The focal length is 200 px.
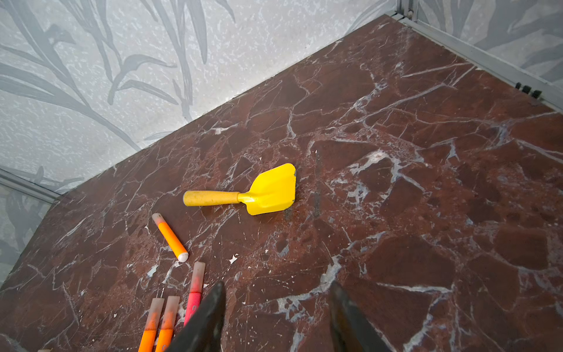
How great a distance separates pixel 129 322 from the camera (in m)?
0.296

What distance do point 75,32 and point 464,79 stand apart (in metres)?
0.717

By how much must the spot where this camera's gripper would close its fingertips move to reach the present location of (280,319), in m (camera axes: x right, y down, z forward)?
(0.008, 0.095, 0.123)

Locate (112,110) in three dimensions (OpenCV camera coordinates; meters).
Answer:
(-0.444, -0.172, 0.542)

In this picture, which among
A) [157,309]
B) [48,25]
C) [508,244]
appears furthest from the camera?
[48,25]

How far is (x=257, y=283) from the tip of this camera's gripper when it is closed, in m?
0.171

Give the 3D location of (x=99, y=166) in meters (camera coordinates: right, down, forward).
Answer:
(-0.583, -0.036, 0.662)

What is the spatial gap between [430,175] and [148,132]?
0.688 meters

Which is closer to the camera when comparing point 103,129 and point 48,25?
point 48,25

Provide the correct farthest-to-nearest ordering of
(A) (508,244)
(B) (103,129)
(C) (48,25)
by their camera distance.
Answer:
(B) (103,129) > (C) (48,25) > (A) (508,244)

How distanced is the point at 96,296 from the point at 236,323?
301 mm

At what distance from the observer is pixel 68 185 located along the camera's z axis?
0.697 m

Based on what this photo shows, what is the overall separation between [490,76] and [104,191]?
83.3 cm

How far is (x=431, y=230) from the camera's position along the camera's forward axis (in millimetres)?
202

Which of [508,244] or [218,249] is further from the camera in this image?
[218,249]

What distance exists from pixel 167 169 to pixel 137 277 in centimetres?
22.8

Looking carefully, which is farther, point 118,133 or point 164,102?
point 118,133

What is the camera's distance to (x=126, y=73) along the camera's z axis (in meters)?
0.486

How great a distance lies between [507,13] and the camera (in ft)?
0.963

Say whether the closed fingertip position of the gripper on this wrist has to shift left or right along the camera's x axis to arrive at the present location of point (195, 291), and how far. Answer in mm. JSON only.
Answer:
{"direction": "left", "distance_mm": 104}

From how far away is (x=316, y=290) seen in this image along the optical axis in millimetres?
217

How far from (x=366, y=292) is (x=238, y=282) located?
152 millimetres

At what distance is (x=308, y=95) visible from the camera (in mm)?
401

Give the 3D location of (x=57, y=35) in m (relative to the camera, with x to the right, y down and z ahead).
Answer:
(-0.454, -0.281, 0.415)

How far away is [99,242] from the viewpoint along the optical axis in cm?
43.6

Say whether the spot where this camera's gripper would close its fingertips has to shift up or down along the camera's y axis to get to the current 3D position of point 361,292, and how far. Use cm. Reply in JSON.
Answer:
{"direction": "down", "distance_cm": 5.8}

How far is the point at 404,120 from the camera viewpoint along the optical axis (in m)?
0.282
